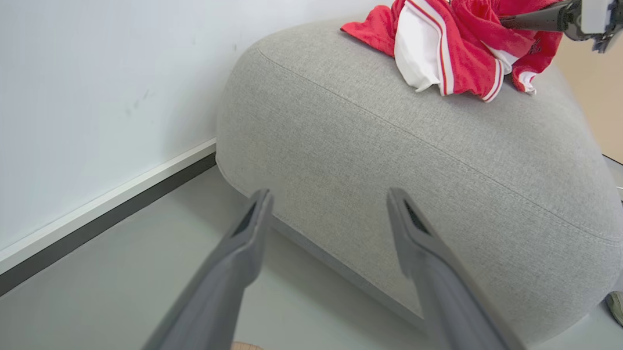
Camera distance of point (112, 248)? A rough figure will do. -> around 469 mm
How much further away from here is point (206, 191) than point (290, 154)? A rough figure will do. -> around 226 mm
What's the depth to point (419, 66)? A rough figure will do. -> around 340 mm
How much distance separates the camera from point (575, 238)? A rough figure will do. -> around 271 mm
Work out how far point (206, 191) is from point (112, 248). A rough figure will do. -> around 191 mm
